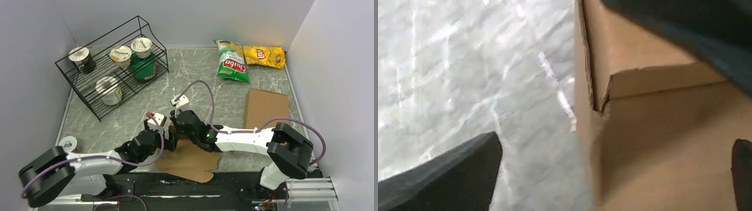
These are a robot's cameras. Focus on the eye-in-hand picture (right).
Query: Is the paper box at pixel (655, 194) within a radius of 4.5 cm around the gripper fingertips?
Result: No.
